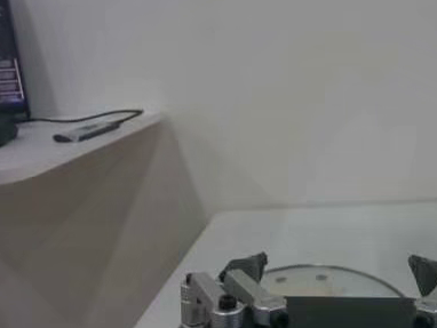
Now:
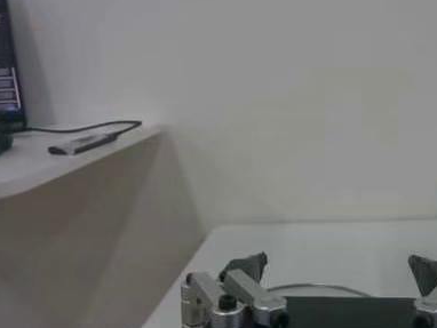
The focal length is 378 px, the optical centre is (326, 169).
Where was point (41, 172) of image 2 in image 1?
[48, 158]
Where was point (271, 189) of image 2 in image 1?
[271, 174]
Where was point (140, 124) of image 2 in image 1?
[141, 112]
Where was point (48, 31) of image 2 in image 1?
[48, 22]
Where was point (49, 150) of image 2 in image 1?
[54, 138]
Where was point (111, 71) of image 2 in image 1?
[111, 61]
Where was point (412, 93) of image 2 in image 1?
[408, 77]
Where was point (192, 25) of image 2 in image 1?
[190, 14]
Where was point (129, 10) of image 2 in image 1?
[128, 0]
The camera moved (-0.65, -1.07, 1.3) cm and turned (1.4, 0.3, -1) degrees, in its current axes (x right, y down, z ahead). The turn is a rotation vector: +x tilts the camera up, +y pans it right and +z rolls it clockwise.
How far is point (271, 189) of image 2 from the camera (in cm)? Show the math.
Same point in image 1: (271, 174)
Lens distortion: small
Without the rotation = (271, 174) rotated by (-1.4, -0.3, 1) degrees = (269, 182)
Disparity in y = 182 - 189 = -7 px, too small to triangulate
Depth by eye ≈ 71.8 cm
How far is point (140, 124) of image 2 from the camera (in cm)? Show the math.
Same point in image 1: (141, 112)
Lens distortion: small
Without the rotation = (141, 112) rotated by (-1.4, -0.3, 1) degrees = (140, 118)
Disparity in y = 118 - 124 = -6 px, too small to triangulate
Depth by eye ≈ 63.8 cm
